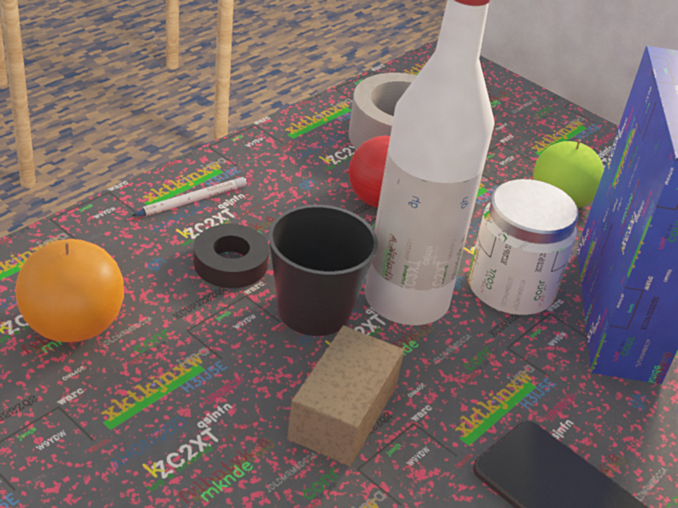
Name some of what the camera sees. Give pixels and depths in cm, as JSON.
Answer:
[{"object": "box", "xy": [636, 234], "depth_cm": 76.6}, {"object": "pen", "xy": [191, 197], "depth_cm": 94.9}]

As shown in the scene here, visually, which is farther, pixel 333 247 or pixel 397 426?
pixel 333 247

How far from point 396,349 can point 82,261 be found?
0.247 metres

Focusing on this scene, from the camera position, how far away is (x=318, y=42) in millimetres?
2495

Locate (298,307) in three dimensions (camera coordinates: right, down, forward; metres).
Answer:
(-0.032, 0.043, 0.813)

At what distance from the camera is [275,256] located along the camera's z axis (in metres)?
0.791

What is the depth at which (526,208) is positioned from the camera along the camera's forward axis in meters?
0.843

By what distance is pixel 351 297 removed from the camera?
0.814 metres

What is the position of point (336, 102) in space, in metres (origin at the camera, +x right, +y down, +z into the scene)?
(-0.003, -0.168, 1.122)

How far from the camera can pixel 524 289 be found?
2.814ft

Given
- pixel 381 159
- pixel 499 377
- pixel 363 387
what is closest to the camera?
pixel 363 387

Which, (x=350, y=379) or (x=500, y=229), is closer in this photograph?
(x=350, y=379)

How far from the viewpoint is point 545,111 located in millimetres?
1158

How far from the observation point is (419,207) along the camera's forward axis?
0.781 metres

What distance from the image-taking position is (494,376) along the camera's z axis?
824 millimetres

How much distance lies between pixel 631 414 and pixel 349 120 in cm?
45.6

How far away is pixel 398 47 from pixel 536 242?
1766mm

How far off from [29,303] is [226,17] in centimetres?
119.3
